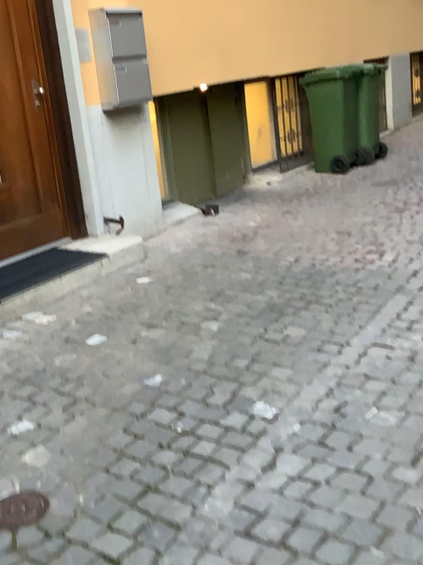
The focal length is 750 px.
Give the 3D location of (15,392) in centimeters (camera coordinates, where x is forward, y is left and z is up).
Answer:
(308, 81, -45)

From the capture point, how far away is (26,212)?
4757 millimetres

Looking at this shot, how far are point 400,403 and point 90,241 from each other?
8.80 ft

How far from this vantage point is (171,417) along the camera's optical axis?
2.85m

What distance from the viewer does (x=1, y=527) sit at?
2.25 metres

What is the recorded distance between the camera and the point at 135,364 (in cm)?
330

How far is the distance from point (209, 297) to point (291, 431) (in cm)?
146

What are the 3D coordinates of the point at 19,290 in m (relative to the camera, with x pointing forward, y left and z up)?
(4.18, 1.08, -0.05)

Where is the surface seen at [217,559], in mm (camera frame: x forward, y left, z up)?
(2080, -13, -744)

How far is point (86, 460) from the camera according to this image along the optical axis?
102 inches

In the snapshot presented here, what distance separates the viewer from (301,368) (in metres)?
3.20

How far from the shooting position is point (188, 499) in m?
2.36

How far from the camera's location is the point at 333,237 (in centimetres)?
500

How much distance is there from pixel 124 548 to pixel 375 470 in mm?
815

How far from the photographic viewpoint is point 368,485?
234 centimetres
